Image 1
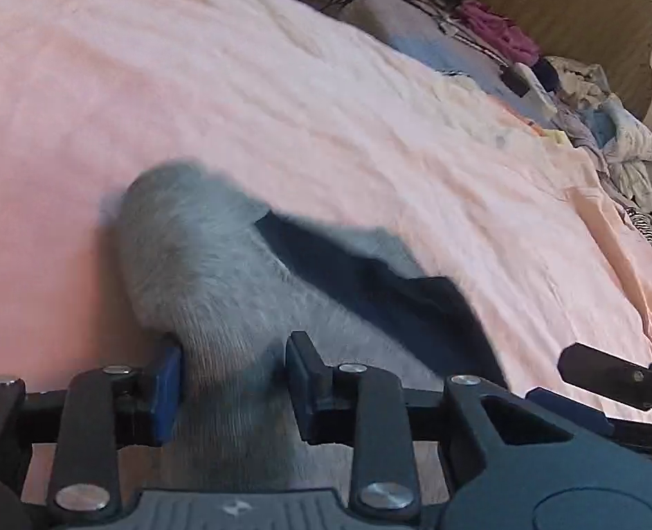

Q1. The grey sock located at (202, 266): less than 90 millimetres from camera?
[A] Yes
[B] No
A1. [B]

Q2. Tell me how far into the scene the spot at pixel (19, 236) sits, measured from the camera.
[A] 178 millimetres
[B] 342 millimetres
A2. [A]

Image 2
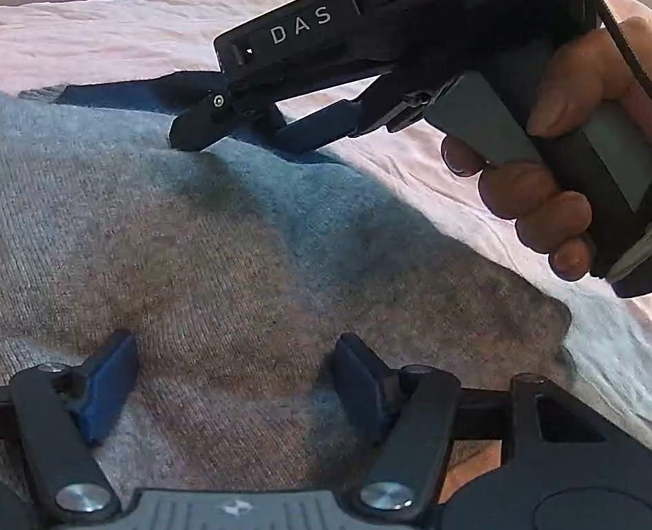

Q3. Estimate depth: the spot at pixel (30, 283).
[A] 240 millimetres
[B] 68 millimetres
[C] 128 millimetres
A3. [C]

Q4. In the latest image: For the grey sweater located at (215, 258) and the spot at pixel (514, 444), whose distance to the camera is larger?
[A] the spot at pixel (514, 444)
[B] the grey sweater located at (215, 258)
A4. [B]

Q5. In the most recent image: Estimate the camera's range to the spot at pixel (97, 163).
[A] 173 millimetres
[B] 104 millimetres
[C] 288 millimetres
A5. [A]

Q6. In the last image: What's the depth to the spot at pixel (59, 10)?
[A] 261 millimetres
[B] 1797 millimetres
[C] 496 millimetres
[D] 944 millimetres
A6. [C]

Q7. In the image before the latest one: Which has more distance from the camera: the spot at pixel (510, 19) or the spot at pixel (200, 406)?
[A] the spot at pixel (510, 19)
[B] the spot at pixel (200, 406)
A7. [A]

